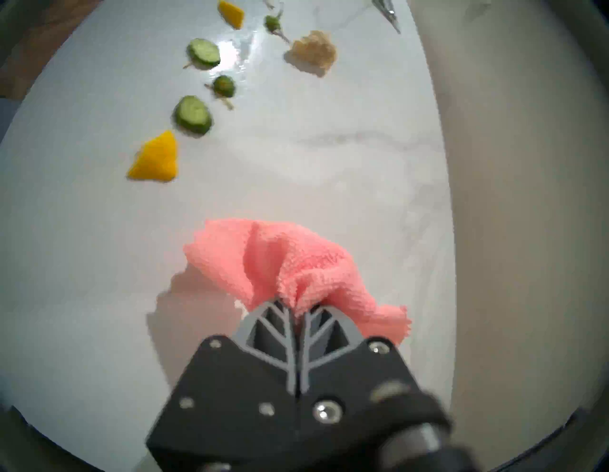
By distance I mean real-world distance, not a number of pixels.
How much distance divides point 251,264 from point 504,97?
3.634ft

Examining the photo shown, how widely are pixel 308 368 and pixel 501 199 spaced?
924 millimetres

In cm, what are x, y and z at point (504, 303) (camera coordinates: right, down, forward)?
(64.2, 22.1, 62.5)

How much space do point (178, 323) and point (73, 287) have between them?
0.066 metres

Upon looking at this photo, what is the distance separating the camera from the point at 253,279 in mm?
118

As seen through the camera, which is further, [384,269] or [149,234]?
[384,269]

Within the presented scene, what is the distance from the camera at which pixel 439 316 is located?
1.605 feet

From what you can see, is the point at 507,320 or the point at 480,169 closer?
the point at 507,320

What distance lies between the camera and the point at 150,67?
0.144 metres

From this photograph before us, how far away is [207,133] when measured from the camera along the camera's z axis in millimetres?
172

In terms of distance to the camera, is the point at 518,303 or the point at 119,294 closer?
the point at 119,294

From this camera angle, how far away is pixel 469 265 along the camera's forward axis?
730 mm

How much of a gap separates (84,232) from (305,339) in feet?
0.440

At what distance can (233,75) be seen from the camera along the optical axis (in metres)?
0.194

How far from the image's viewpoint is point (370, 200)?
33.0 cm

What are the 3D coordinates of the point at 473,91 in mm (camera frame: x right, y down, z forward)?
(697, -574, 791)

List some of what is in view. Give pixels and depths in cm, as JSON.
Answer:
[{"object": "salmon-pink cloth", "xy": [280, 260], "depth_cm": 11.5}, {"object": "beige wad", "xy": [312, 49], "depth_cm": 25.0}, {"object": "white marble kitchen counter", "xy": [329, 165], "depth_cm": 27.3}]

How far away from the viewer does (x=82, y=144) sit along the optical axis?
11.4 centimetres
